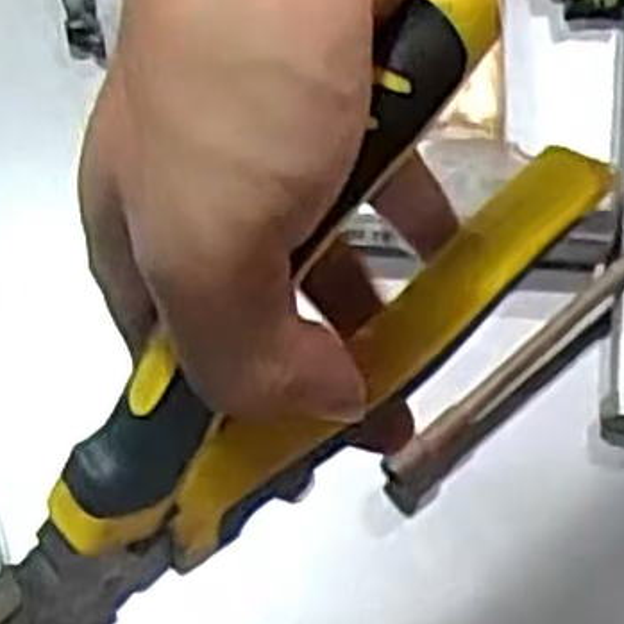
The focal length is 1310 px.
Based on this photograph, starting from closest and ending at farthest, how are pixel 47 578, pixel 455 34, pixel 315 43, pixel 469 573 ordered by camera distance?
pixel 315 43, pixel 455 34, pixel 47 578, pixel 469 573

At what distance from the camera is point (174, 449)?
0.249 metres

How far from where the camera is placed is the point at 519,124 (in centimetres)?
56.5

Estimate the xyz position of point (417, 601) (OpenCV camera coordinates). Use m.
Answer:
(0.035, 0.097, 0.452)

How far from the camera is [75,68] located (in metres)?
0.542

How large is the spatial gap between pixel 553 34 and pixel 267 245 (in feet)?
1.268

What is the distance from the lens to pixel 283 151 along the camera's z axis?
0.653ft

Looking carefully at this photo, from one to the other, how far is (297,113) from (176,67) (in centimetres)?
2.0

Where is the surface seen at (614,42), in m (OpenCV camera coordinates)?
(0.129, -0.115, 0.553)

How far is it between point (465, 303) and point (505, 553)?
0.646 ft

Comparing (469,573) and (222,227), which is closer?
(222,227)

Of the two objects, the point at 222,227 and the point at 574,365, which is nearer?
the point at 222,227

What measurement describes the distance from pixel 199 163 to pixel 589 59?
392 millimetres

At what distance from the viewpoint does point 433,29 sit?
0.224 meters

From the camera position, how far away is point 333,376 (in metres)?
0.229

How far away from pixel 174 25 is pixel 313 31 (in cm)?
2.2

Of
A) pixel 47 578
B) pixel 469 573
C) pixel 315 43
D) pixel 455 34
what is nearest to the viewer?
pixel 315 43

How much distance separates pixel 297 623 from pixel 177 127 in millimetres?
278

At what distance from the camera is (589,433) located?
483 millimetres

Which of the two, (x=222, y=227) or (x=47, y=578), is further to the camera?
(x=47, y=578)

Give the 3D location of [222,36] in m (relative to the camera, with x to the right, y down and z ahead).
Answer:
(-0.014, -0.042, 0.196)

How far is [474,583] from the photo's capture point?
0.457 m

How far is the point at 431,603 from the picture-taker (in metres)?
0.453
